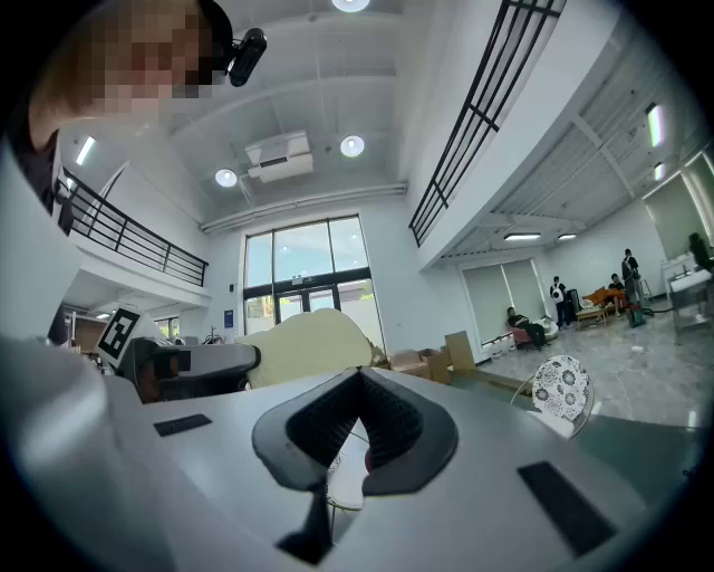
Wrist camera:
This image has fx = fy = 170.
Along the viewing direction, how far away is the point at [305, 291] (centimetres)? About 416.8 cm.
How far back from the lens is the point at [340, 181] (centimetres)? Looks like 438.2 cm.
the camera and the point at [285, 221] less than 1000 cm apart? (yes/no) yes
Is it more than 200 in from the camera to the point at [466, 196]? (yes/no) no
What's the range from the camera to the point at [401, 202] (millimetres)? That's 4563 mm.
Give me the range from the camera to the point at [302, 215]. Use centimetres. Somewhere near 435.5 cm.
